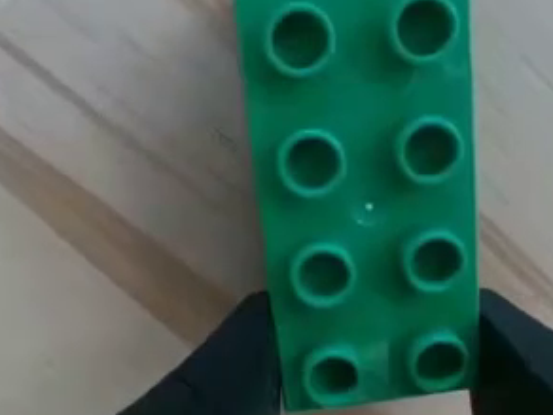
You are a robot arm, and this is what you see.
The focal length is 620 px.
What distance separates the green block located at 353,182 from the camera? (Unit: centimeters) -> 8.2 centimeters.
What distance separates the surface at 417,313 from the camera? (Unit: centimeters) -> 8.6 centimeters.
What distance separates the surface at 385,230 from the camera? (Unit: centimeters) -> 8.3 centimeters.
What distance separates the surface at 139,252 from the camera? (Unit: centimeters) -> 10.7 centimeters.
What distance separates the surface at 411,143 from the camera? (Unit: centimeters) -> 8.1 centimeters.
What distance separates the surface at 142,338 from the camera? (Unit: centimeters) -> 11.1 centimeters.
